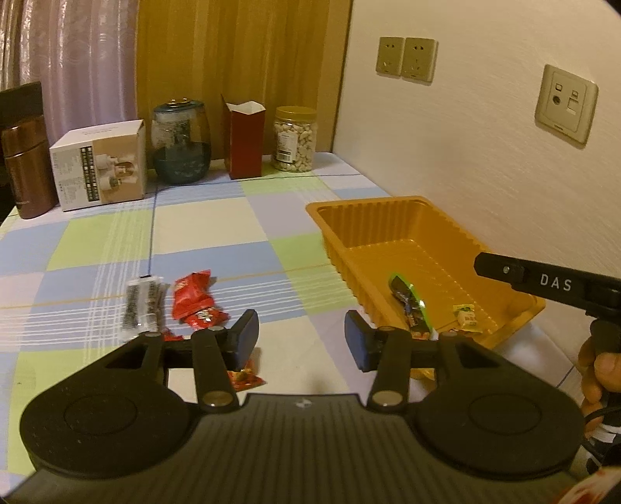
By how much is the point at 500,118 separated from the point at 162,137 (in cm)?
58.1

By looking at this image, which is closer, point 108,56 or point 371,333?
point 371,333

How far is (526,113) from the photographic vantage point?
27.9cm

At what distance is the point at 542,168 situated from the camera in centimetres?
28.0

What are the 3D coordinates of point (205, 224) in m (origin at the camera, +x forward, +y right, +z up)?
(0.442, -0.154, 0.034)

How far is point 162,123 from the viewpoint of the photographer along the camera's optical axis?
0.471 m

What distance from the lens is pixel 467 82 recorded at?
357 millimetres

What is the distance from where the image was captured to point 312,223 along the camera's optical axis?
47.2 cm

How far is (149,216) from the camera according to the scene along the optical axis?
0.450 m

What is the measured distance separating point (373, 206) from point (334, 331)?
0.649ft

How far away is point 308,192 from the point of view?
564 millimetres

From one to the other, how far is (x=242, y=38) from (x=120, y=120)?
977mm

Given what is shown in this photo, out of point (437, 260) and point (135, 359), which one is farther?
point (437, 260)

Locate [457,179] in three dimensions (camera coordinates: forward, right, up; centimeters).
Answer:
(42.8, 25.9, 11.0)

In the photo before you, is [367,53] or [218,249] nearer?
[218,249]

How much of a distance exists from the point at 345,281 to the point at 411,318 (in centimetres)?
10.1

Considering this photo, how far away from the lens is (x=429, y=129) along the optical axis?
1.519ft

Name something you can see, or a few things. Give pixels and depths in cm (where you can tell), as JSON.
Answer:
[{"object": "open red carton", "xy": [245, 140], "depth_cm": 54.1}, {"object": "green-edged snack bar", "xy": [409, 306], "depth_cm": 29.8}, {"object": "small yellow candy", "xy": [467, 317], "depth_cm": 30.4}, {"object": "small red candy", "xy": [244, 377]}, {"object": "brown flask", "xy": [27, 156]}, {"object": "orange ribbed tray", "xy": [387, 217], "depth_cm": 42.7}]
